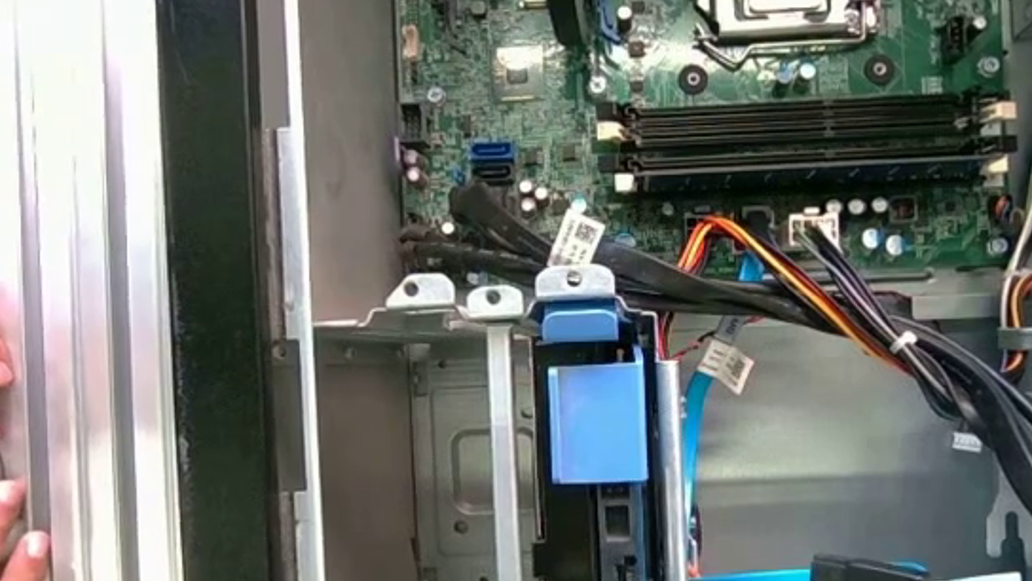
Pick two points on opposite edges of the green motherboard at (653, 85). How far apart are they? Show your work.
True size ≈ 24.5 cm
Endpoints: (399, 85), (1004, 85)
Size in the image = 1004 - 399 = 605 px
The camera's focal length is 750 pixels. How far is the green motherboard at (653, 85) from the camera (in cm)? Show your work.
Distance = focal length * true size / size in the image = 750 * 24.5 / 605 = 30.4 cm
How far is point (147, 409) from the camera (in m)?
0.331
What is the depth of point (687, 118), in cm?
29.6
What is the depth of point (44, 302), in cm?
33.2
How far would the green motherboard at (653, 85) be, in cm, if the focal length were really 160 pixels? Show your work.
Distance = focal length * true size / size in the image = 160 * 24.5 / 605 = 6.5 cm
